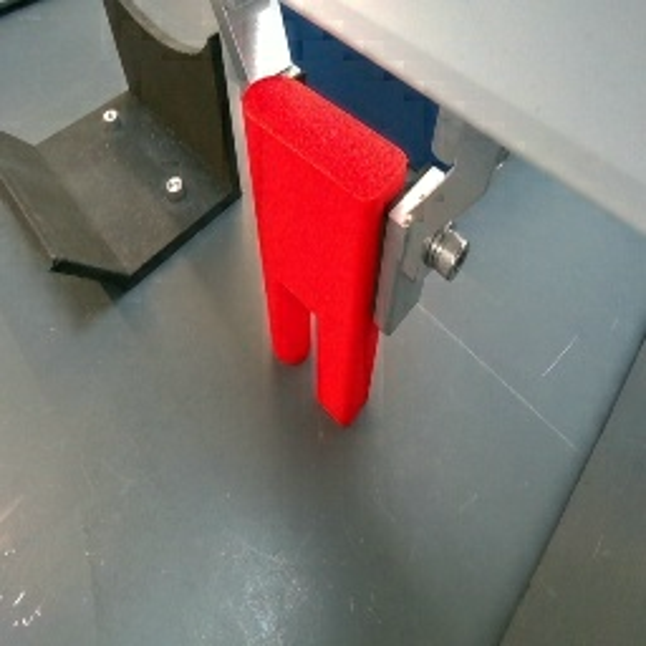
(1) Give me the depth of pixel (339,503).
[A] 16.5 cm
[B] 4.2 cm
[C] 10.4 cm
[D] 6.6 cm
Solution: A
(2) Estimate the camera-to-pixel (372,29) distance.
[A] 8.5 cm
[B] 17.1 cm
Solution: A
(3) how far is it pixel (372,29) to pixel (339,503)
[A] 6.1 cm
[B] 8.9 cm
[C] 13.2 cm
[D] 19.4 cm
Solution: C
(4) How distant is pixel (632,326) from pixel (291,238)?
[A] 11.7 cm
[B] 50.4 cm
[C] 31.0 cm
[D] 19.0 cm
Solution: D
